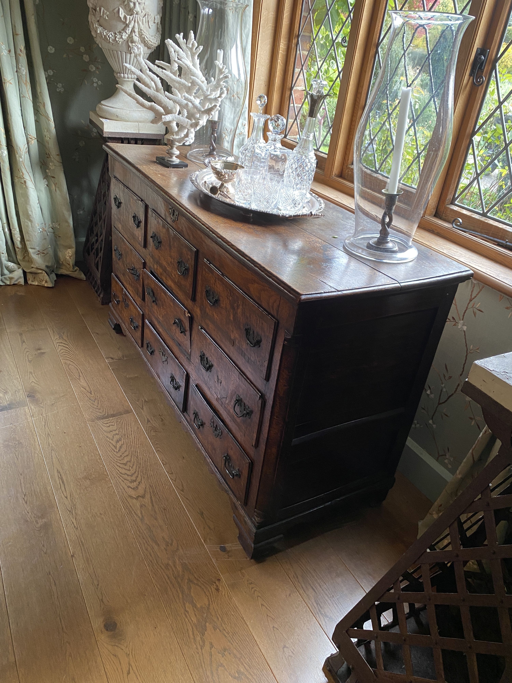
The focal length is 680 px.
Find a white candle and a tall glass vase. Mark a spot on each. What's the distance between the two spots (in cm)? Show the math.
White candle: at (399, 139), depth ≈ 164.3 cm
Tall glass vase: at (404, 132), depth ≈ 163.5 cm
Offset across the image ≈ 1.7 cm
Depth offset = 164.3 - 163.5 = 0.8 cm
Total distance = √(offset across the image² + depth offset²) = √(1.7² + 0.8²) = 1.9 cm
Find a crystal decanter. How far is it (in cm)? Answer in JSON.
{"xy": [302, 155], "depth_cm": 189.2}
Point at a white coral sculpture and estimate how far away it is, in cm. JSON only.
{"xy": [182, 92], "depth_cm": 227.3}
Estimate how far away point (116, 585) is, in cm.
183.9
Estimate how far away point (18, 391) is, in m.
2.47
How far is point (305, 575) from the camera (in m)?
1.94
